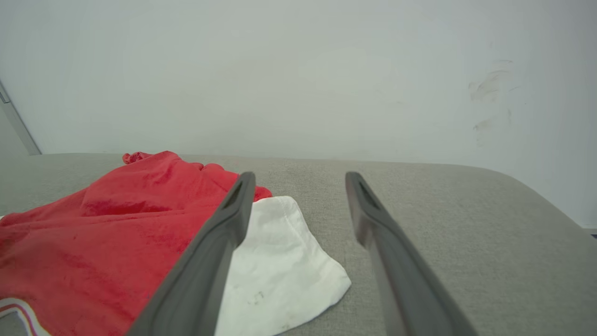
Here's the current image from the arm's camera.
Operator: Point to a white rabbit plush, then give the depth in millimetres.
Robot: No white rabbit plush in view, so I can't say.
